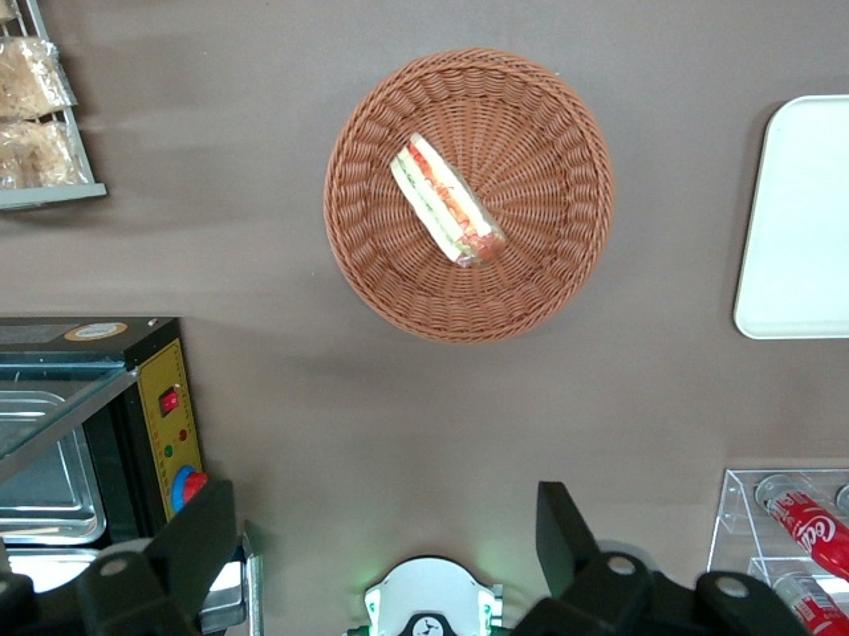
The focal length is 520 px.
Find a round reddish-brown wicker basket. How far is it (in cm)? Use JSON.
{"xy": [557, 265], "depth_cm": 56.4}
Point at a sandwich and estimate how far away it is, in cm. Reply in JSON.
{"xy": [447, 202], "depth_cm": 47.8}
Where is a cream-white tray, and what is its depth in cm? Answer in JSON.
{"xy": [803, 225], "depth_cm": 57.1}
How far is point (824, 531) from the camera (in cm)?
57.3
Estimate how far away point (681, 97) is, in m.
0.535
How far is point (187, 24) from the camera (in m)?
0.527
